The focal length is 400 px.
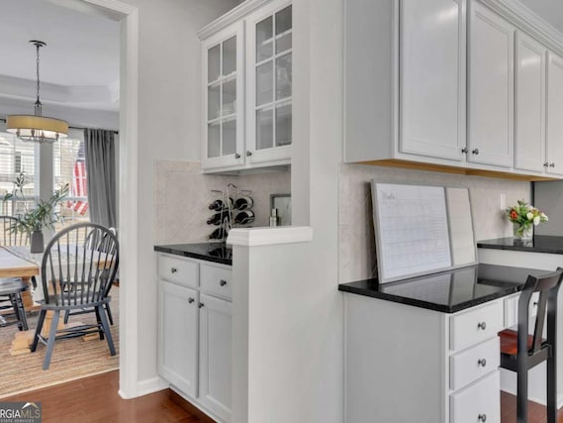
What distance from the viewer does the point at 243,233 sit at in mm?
1601

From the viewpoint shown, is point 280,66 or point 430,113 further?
point 280,66

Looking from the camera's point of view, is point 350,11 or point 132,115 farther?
point 132,115

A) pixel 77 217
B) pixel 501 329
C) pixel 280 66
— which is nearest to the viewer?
pixel 501 329

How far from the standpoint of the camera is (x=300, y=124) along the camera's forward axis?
1.85m

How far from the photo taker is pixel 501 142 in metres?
2.34

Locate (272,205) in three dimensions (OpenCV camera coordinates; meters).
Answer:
(-0.06, -0.04, 2.79)

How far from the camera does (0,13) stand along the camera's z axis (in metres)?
3.40

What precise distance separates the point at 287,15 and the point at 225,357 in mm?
1829

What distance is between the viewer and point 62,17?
3.48 m

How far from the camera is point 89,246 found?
5226mm

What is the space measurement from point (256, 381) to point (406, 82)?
141 centimetres

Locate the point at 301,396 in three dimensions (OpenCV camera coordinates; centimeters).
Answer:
(9, 82, 178)

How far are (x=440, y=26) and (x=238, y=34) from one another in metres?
1.19

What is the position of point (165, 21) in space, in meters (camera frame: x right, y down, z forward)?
(-0.75, -1.24, 2.65)

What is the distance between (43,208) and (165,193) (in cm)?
228

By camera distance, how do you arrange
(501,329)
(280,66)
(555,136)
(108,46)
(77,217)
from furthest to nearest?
1. (77,217)
2. (108,46)
3. (555,136)
4. (280,66)
5. (501,329)

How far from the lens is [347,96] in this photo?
76.2 inches

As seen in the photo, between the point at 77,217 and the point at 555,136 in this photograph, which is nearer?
the point at 555,136

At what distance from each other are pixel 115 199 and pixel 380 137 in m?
5.59

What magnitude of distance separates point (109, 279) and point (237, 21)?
2.22 m

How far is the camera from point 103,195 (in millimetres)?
6315

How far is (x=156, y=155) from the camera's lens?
262 cm
